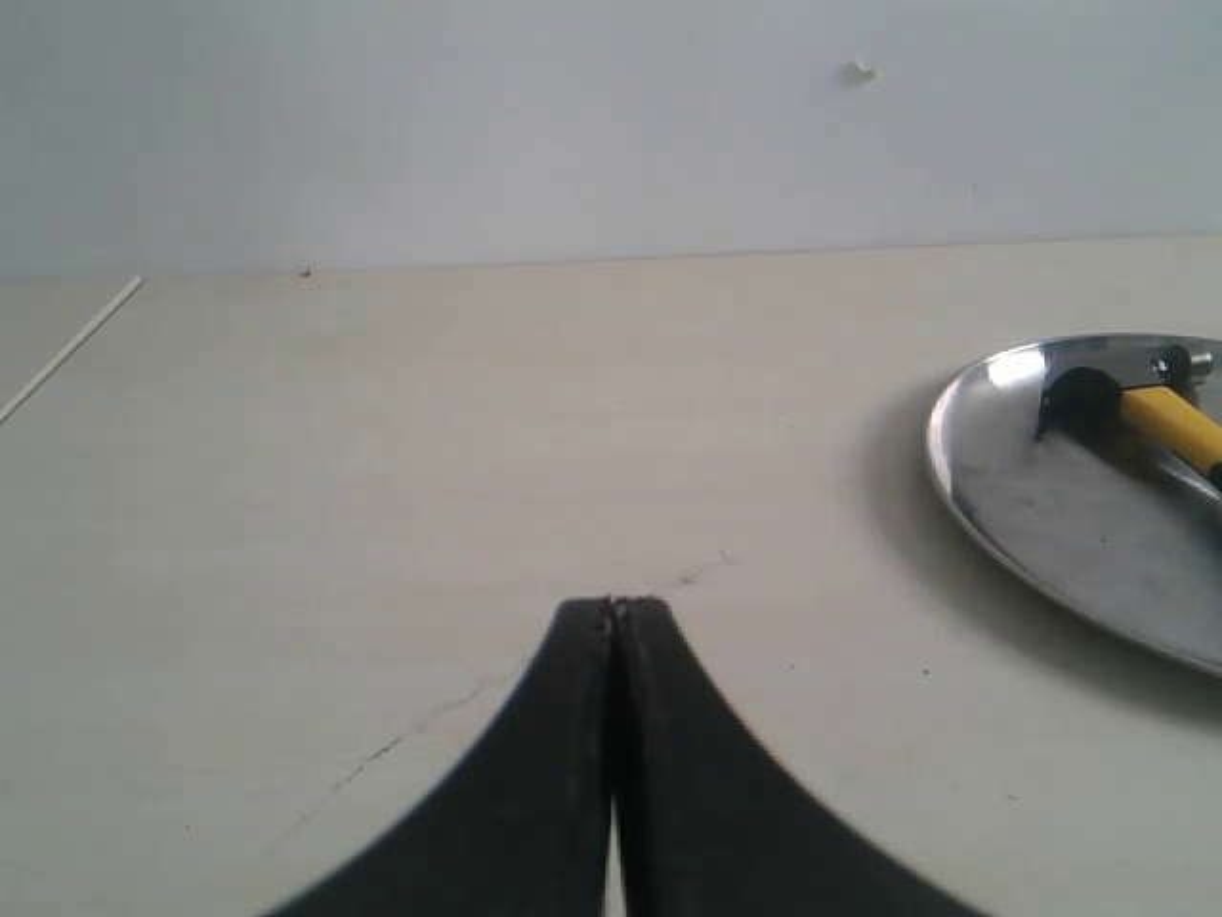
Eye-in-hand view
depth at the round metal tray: 41.0 cm.
